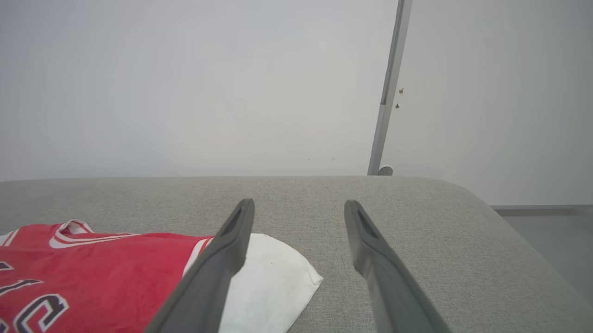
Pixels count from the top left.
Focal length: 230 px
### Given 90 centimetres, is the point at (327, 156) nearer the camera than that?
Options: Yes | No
Yes

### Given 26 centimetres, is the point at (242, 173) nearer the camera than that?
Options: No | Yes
No

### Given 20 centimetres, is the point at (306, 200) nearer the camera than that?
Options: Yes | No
No

